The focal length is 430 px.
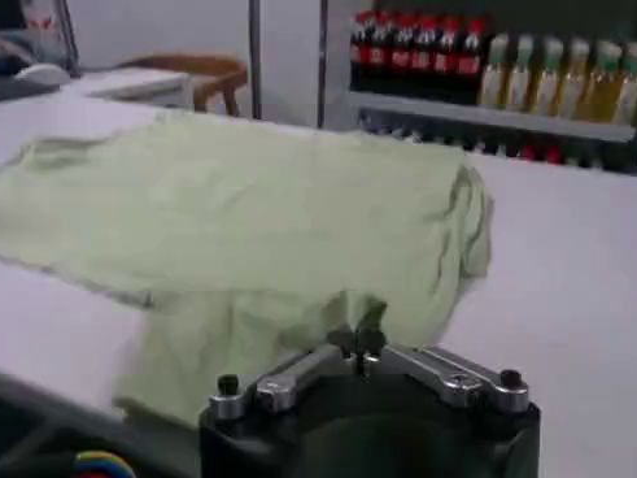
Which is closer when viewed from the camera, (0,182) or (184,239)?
(184,239)

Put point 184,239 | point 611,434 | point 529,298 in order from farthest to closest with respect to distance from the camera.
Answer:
point 184,239
point 529,298
point 611,434

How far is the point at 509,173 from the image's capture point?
58.9 cm

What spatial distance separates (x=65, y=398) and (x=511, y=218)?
0.429 meters

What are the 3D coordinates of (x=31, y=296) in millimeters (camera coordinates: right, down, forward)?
(-210, 43, 326)

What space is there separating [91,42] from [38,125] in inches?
86.64

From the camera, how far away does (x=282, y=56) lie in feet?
6.858

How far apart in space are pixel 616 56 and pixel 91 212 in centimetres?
131.1

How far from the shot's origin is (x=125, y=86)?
1080 millimetres

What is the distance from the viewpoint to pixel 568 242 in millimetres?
414

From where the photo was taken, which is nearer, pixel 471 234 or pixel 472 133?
pixel 471 234

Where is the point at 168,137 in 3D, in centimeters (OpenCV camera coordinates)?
(-23.5, -15.9, 69.0)

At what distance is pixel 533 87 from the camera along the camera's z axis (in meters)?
1.225

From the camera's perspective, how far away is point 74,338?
28.7 cm

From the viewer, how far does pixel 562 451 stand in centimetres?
21.3

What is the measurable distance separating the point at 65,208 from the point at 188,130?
308 millimetres

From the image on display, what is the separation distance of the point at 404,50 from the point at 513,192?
3.126 feet

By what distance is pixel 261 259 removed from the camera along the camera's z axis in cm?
37.7

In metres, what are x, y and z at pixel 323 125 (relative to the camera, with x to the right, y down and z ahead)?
(0.019, -0.372, 1.424)

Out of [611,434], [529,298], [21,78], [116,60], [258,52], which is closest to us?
[611,434]

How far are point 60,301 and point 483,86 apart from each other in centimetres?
127.9

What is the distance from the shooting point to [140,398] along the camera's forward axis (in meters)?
0.237

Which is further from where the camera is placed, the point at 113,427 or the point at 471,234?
the point at 471,234
